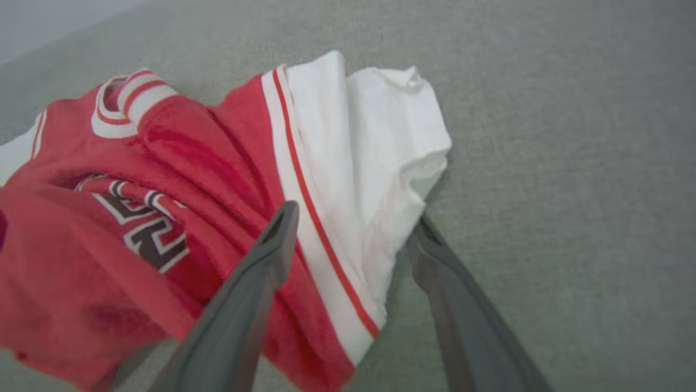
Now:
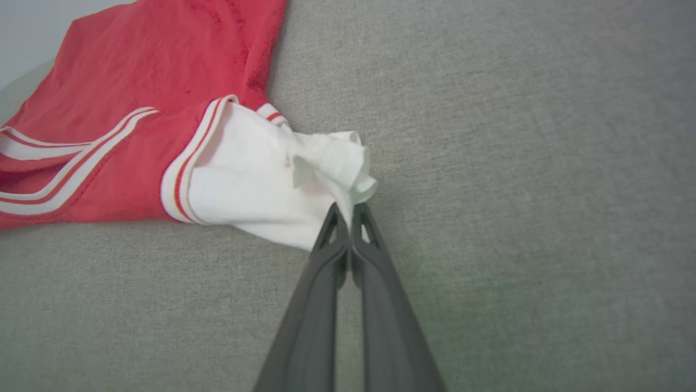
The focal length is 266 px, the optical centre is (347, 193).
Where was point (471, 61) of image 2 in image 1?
[512, 122]
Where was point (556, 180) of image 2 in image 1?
[600, 275]
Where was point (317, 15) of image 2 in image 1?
[339, 42]
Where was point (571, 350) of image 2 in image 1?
out of view
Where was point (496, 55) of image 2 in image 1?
[539, 118]
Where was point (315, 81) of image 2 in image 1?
hidden
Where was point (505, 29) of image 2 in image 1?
[550, 86]
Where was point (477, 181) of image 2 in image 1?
[517, 267]
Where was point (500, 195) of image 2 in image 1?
[541, 286]
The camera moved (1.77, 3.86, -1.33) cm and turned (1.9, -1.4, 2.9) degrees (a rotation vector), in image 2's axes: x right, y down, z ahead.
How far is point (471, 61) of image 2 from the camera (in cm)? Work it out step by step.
Match in image 1: (512, 122)
Lens distortion: small
With the camera's turn undone = (512, 122) rotated by (-1.9, 1.4, -2.9) degrees = (516, 122)
Disparity in y = 122 − 61 = 61 px
Pixels from centre = 122 − 193 = -71 px
Depth = (focal length × move down − pixels from centre × move ahead) ÷ disparity = (266 × 3.86 − (-71) × (-1.33)) ÷ 61 = (1026.76 − 94.43) ÷ 61 = 932.33 ÷ 61 = 15.3 cm
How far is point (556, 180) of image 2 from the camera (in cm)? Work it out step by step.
Match in image 1: (600, 275)
Lens distortion: too large to triangulate
Estimated depth ≈ 11.7 cm
